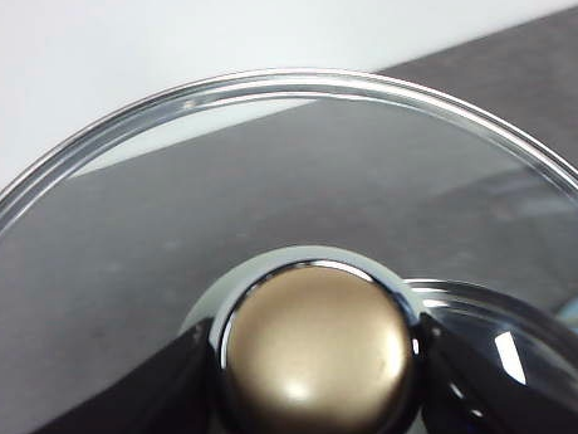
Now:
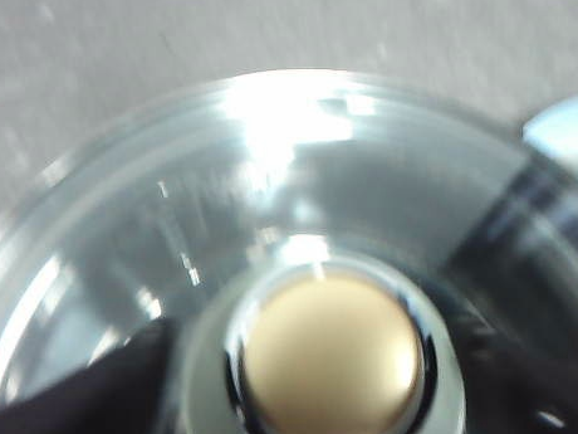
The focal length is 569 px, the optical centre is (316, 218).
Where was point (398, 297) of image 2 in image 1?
moved
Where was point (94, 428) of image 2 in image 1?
on the gripper
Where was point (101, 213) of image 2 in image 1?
hidden
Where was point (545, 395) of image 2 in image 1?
on the gripper
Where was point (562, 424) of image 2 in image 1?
on the gripper
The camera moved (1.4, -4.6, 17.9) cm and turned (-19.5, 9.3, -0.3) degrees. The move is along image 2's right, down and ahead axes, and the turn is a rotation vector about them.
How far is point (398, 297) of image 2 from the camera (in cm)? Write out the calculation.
Same point in image 1: it moved, so can't triangulate
Depth by eye ≈ 13.5 cm
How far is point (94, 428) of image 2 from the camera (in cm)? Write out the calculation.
Same point in image 1: it moves with the camera, so can't triangulate
Depth by eye ≈ 9.6 cm
